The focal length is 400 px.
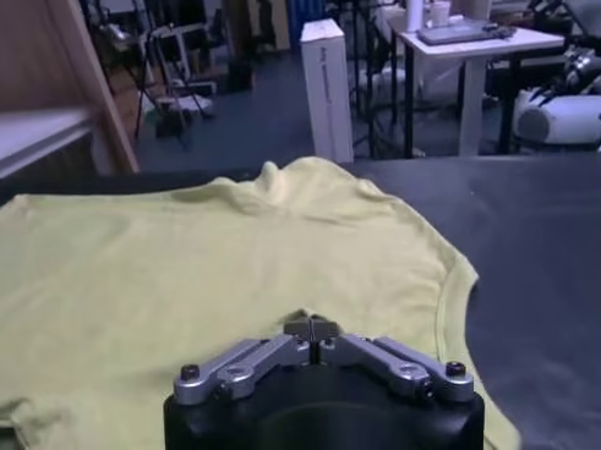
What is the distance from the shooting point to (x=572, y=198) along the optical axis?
0.401m

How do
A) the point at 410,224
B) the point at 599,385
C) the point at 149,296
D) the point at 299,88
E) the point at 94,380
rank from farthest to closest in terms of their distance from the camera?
the point at 299,88
the point at 410,224
the point at 149,296
the point at 94,380
the point at 599,385

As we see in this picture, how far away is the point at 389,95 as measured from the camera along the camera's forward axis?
3.633 metres

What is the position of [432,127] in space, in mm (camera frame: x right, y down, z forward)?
(976, -717, 3011)

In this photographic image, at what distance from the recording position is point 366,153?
2674mm

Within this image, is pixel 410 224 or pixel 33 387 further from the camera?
pixel 410 224

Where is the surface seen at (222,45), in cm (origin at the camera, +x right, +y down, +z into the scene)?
(-117.8, -268.7, 604.5)

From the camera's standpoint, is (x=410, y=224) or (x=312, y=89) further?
(x=312, y=89)

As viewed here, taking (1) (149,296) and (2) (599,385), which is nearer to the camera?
(2) (599,385)

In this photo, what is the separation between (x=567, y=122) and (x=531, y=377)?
2638 mm

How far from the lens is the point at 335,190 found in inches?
18.70

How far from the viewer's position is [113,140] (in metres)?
1.211

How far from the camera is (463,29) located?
1.356m

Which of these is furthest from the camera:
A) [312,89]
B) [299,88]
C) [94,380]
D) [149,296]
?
[299,88]

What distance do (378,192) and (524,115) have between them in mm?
2498

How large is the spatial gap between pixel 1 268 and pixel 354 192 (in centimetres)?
38.8

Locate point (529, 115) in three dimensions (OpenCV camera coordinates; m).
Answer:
(1.385, -0.662, 2.472)

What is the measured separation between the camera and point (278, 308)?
0.311 meters

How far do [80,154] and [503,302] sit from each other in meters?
1.356

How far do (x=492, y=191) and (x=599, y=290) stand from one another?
0.545 feet

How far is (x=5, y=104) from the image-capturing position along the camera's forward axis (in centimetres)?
145.5

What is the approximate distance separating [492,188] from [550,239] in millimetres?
101

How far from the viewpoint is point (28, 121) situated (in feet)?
3.677
